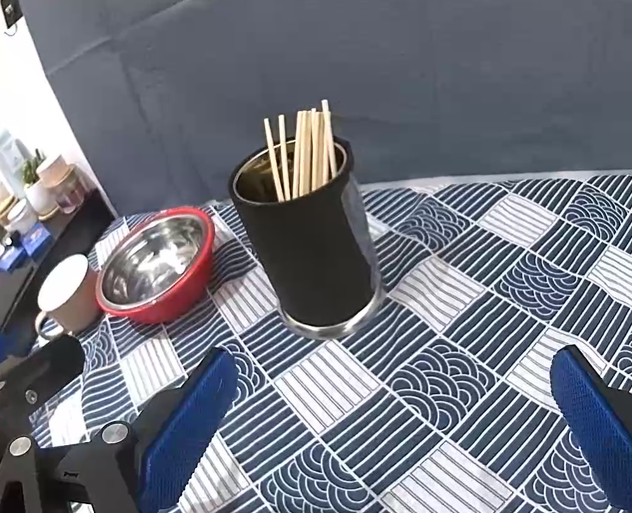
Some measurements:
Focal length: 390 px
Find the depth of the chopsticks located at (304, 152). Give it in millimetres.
roughly 349 millimetres

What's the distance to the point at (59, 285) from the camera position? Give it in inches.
roughly 18.4 inches

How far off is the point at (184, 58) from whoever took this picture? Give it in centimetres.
roughly 44.5 centimetres

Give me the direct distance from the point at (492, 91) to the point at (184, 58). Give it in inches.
roughly 15.5 inches

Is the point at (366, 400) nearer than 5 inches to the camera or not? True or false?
false

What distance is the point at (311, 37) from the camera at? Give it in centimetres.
roughly 40.0 centimetres

